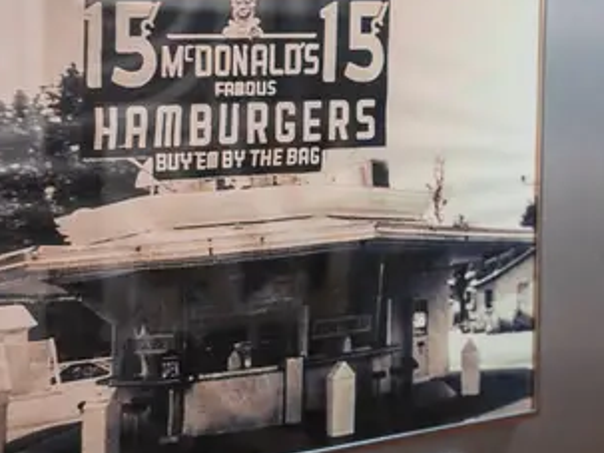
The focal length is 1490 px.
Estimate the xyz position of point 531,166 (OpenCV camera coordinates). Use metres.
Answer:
(0.24, -0.06, 1.56)

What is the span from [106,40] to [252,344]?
32 centimetres

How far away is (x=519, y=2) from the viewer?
1534 mm

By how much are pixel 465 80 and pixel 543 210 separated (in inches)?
7.1

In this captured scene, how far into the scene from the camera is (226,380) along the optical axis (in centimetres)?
138

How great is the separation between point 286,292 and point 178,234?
13 centimetres

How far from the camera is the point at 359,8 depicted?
4.63 ft

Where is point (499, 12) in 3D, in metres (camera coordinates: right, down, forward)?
(0.20, -0.22, 1.52)

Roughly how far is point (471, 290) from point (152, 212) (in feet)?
1.26

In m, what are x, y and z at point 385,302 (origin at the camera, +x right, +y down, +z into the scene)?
(0.08, 0.07, 1.47)

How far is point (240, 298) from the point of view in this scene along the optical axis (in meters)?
1.38

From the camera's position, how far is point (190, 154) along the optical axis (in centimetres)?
133

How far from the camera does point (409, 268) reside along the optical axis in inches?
58.3

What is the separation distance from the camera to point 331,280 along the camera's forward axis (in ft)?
4.70

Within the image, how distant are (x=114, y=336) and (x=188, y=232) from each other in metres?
0.11

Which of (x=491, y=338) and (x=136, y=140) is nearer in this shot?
(x=136, y=140)

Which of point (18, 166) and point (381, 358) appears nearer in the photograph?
point (18, 166)

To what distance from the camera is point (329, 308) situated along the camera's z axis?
56.4 inches

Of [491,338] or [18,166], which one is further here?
[491,338]

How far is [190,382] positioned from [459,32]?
444mm

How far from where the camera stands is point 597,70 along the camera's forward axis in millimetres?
1625
